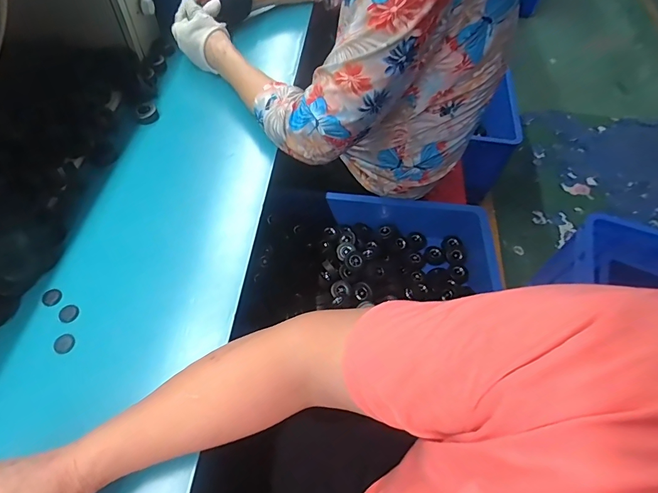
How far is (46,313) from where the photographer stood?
0.430m

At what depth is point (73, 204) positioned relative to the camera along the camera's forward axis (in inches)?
19.94

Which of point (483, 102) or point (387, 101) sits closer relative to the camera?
point (387, 101)

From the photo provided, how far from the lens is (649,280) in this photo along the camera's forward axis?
1.162 metres

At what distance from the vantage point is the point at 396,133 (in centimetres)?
71.3

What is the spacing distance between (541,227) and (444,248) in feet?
3.283

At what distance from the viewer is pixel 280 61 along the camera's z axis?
0.931m

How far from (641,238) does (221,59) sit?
120.6 centimetres

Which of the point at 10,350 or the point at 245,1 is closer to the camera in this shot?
the point at 10,350

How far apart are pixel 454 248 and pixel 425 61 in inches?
15.47

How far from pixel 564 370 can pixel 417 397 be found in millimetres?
97

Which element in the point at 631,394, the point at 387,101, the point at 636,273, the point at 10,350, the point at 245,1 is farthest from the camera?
the point at 636,273

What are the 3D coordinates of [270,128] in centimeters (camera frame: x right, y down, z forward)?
(-8.3, -16.6, 55.2)

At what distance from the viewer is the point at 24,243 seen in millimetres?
439

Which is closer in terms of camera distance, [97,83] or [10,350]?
[10,350]

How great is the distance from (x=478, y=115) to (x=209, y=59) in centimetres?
46.5

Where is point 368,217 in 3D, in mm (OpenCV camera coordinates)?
(78, -59, 829)

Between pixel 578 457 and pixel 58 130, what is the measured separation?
649 mm

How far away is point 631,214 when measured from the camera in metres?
1.928

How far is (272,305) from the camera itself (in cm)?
69.0

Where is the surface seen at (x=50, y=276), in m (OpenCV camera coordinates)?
(-0.330, 0.036, 0.441)

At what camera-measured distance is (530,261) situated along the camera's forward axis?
1508 mm

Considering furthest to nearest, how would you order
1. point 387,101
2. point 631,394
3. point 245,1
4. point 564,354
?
1. point 245,1
2. point 387,101
3. point 564,354
4. point 631,394
